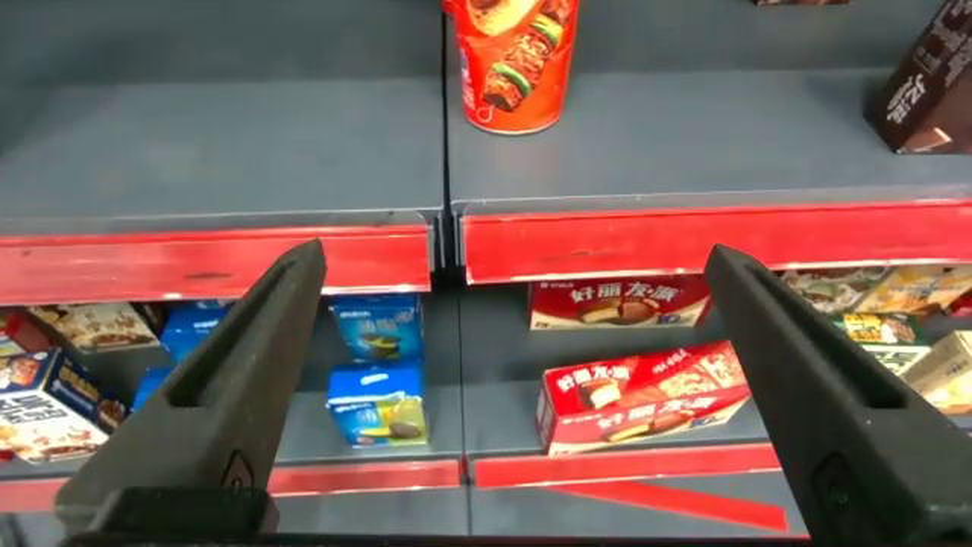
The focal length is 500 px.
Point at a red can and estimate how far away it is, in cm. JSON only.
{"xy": [511, 61], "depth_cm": 31.1}
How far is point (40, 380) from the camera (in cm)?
46.7
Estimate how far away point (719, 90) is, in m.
0.386
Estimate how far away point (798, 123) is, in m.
0.361
